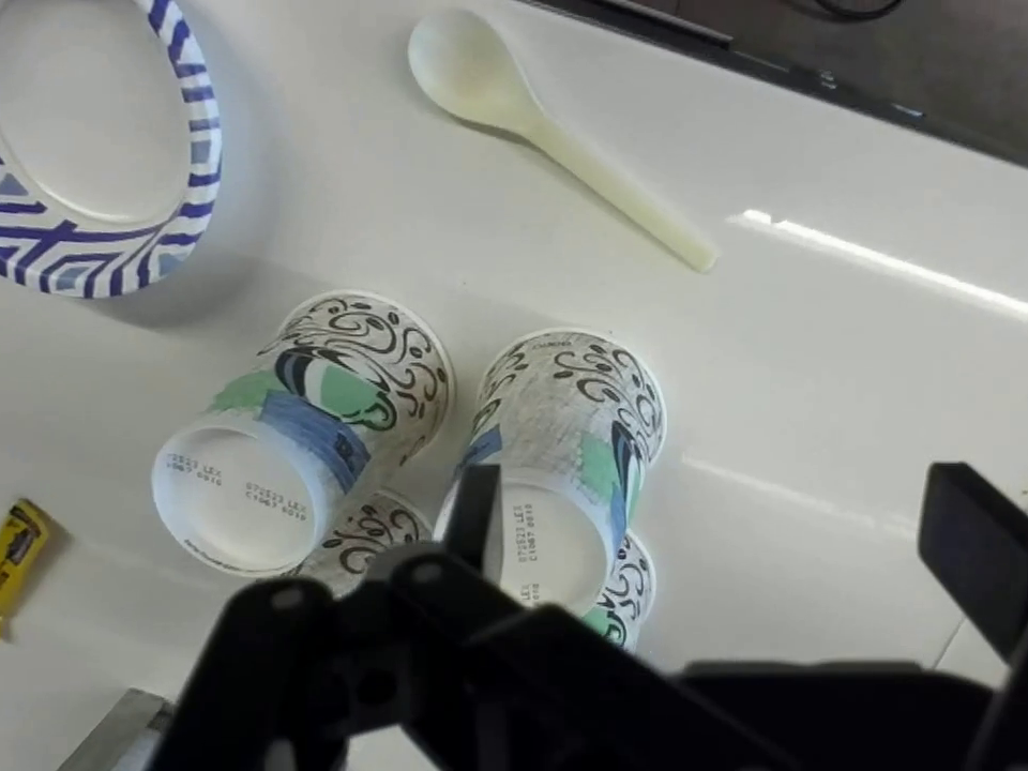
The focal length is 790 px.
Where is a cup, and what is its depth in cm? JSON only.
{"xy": [310, 429], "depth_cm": 26.6}
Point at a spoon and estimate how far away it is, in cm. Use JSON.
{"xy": [466, 71], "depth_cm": 30.6}
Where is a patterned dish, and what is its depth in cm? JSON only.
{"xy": [66, 253], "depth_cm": 34.1}
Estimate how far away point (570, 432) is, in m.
0.27
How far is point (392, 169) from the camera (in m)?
0.33
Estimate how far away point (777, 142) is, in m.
0.31
